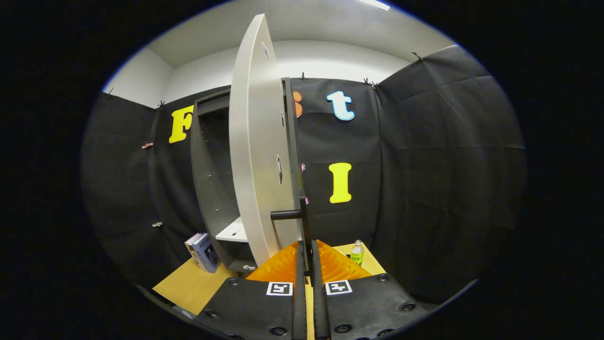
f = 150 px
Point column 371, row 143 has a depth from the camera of 105.5 cm.
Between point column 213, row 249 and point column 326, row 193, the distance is 82.1 cm.
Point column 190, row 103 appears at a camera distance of 74.7 cm.
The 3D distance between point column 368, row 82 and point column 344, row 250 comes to 147.8 cm.
